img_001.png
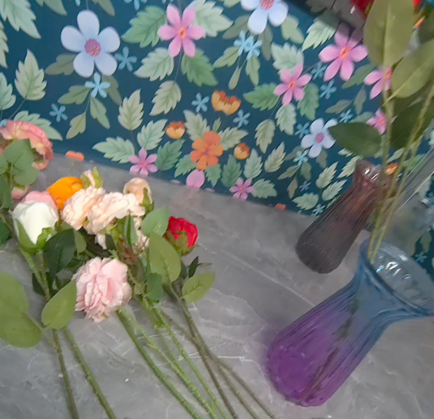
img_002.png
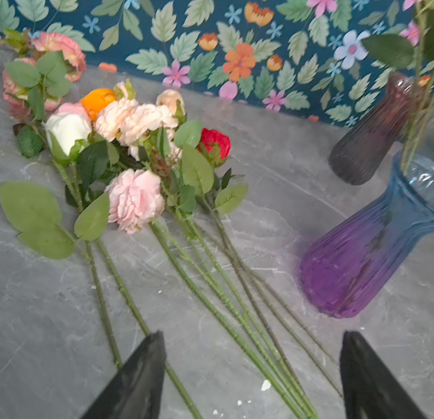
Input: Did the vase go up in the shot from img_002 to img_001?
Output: no
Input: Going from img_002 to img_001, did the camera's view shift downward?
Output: no
